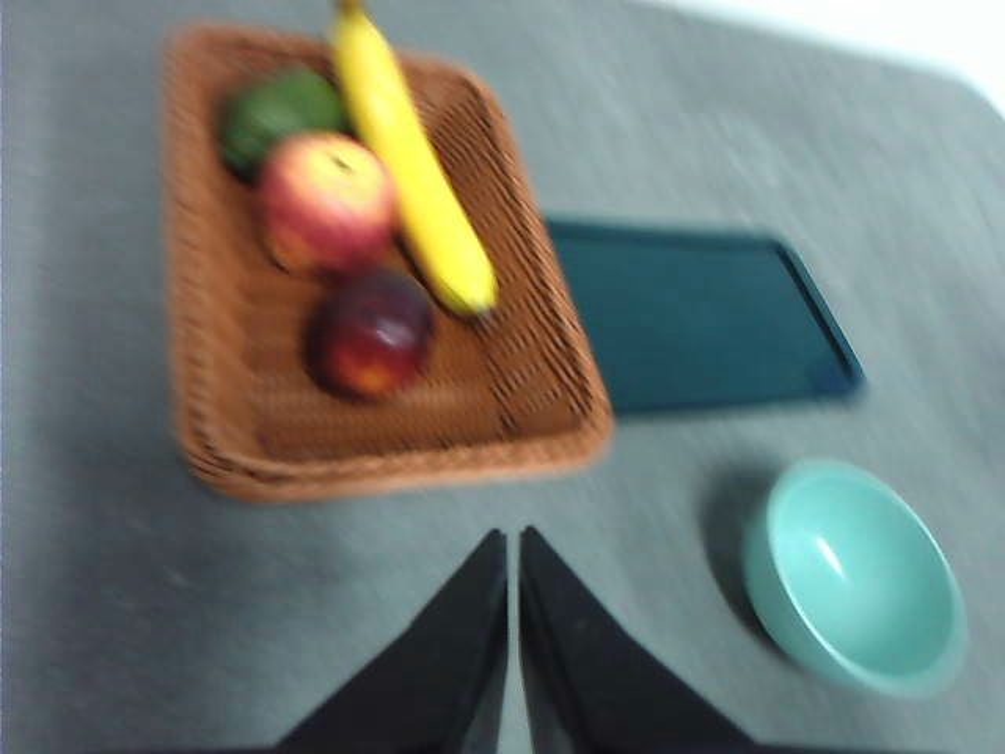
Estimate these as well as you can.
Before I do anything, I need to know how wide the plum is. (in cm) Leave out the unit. 6.4
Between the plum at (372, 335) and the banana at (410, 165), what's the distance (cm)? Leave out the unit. 13.1
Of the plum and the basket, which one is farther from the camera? plum
